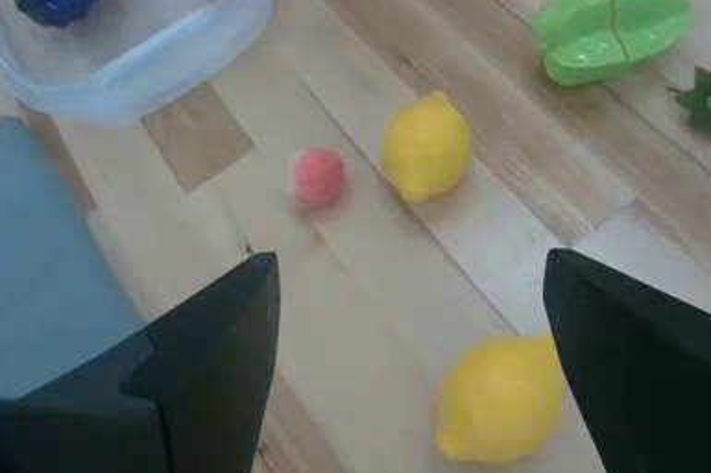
Which side edge, left or right, would the green pod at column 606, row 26 leave the frame through if it took the longest horizontal path out?
Answer: Left.
If the photo were rotated a quarter turn clockwise, would the green pod end up nearer the bottom or top?
Answer: Bottom.
